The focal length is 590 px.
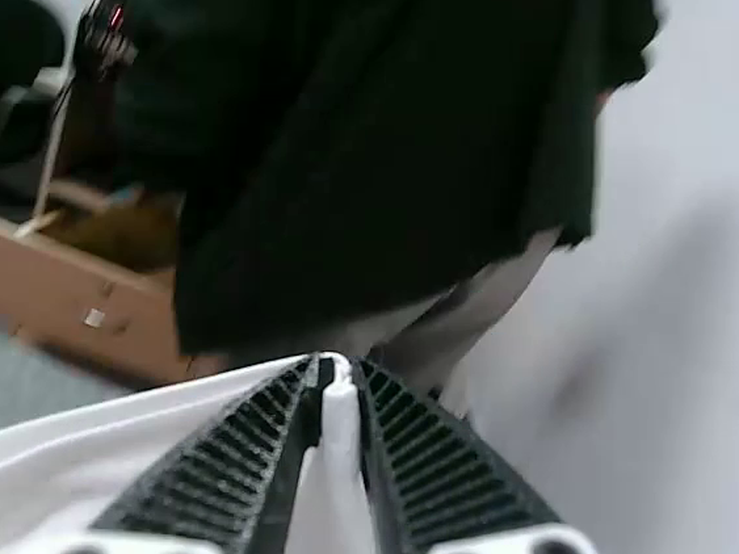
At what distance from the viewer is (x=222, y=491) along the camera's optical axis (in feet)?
0.290

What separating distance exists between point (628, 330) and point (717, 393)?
0.151 metres

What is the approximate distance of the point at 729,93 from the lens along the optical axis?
612 mm

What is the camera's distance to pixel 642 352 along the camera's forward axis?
0.617m

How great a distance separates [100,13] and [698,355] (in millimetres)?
1058

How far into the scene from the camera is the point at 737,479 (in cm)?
45.9

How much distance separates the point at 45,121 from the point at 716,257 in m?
1.673

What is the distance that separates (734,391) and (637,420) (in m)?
0.119

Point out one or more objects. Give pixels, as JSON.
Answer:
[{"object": "white shirt", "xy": [108, 458]}]

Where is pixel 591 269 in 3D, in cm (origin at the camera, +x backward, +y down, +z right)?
(-76.1, -0.9, 28.4)

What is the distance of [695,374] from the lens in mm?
538

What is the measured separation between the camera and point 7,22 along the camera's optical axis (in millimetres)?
1514

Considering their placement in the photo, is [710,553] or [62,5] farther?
[62,5]

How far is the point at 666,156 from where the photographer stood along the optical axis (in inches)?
26.77

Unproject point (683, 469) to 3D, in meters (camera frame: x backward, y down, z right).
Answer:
(-0.516, 0.165, 0.270)

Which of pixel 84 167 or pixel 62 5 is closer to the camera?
pixel 84 167

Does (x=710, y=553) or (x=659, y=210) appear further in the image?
(x=659, y=210)

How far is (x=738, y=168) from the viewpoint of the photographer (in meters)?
0.567
